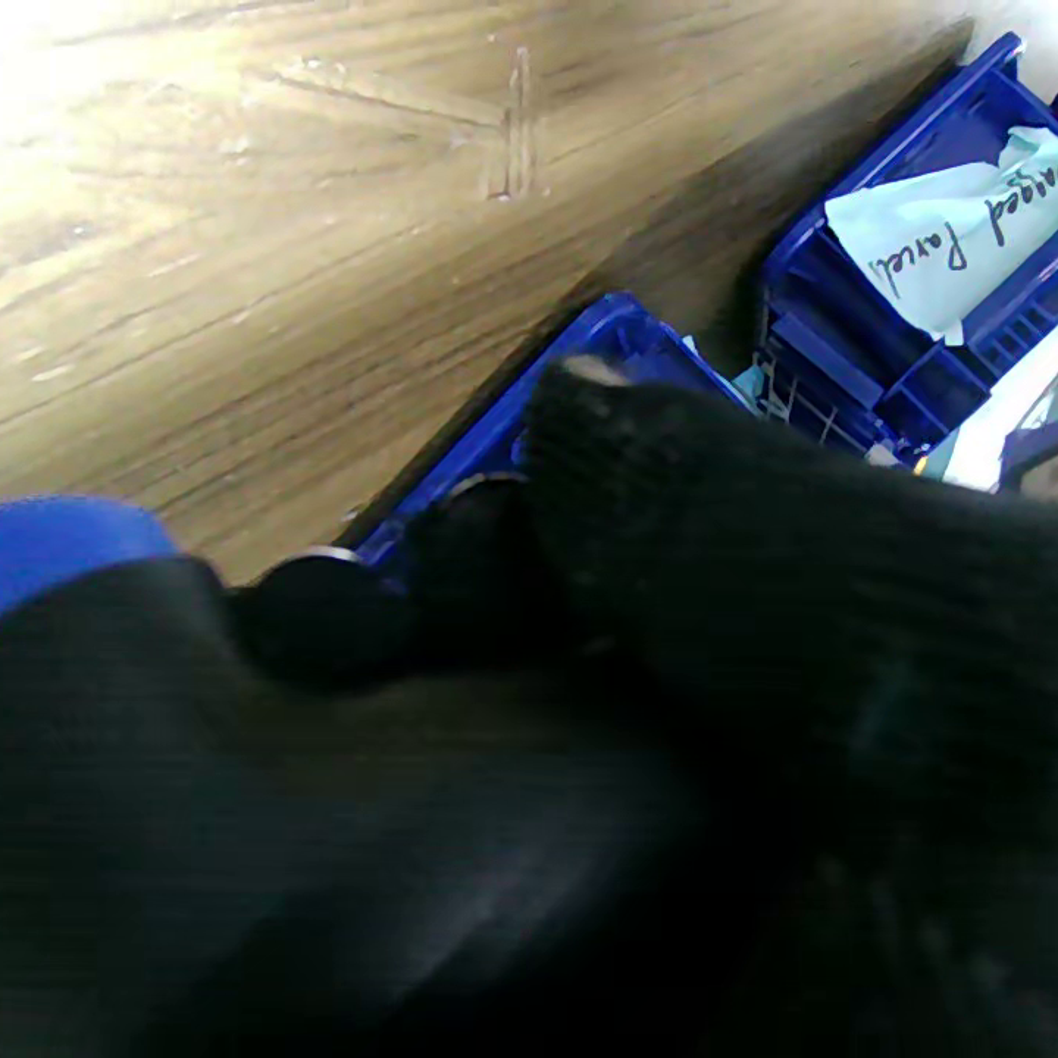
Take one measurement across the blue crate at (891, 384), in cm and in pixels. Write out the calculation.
Actual span: about 12.7 cm
Edge pixels: (867, 157), (1038, 339)
Span in the image = sqrt((1038 - 867)^2 + (339 - 157)^2) = 250 px
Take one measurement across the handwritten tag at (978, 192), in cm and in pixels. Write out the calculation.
Actual span: about 12.6 cm
Edge pixels: (877, 290), (1045, 129)
Span in the image = sqrt((1045 - 877)^2 + (290 - 129)^2) = 233 px
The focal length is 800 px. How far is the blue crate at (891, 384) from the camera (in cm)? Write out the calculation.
Depth = focal length * actual span / span in the image = 800 * 12.7 / 250 = 40.6 cm
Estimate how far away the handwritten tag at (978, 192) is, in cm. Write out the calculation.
Depth = focal length * actual span / span in the image = 800 * 12.6 / 233 = 43.3 cm
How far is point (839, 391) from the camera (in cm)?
41.2
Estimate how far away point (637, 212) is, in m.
0.30
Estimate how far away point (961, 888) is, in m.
0.06
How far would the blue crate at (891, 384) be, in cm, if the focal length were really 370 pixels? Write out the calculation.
Depth = focal length * actual span / span in the image = 370 * 12.7 / 250 = 18.8 cm
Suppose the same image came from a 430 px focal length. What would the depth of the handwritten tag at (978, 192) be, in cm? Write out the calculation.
Depth = focal length * actual span / span in the image = 430 * 12.6 / 233 = 23.3 cm
